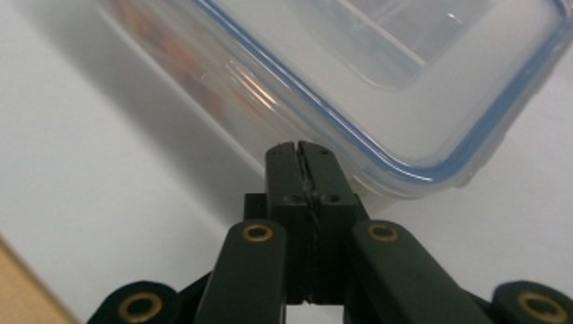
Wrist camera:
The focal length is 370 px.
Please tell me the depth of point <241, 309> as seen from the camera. approx. 5.4 cm
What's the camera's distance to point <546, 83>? approx. 23.2 cm
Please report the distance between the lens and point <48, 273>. approx. 13.7 cm
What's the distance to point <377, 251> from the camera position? approx. 6.7 cm
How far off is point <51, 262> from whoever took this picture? approx. 13.9 cm
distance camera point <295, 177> approx. 9.2 cm
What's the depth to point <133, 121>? approx. 16.9 cm
